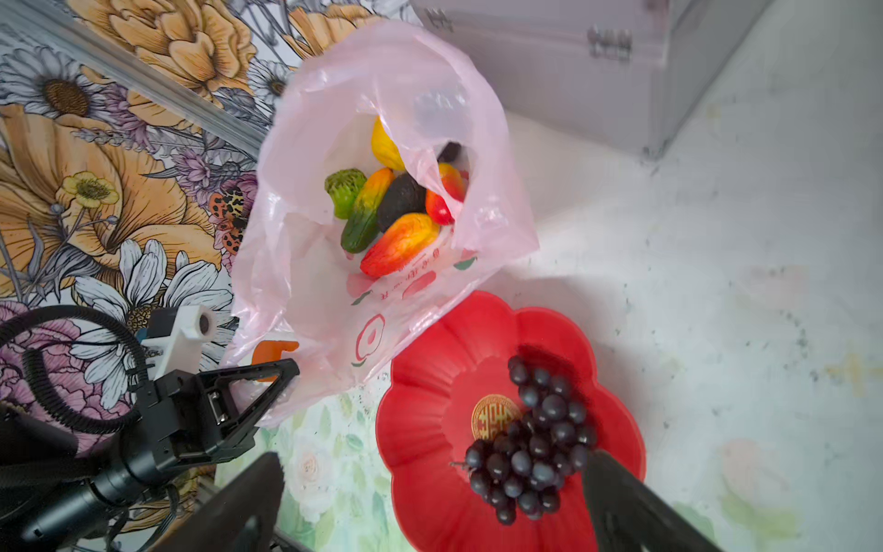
<question>Suppose the mango at (399, 243) stays put and the grapes at (536, 443) gets nudged toward it. Seen from the camera, does the grapes at (536, 443) slide right or left?</question>
<answer>left</answer>
<question>Suppose the robot spins its wrist half a turn around the camera's viewing axis. Would the grapes at (536, 443) then appear right or left of the avocado at (401, 199)?</question>
<answer>left</answer>
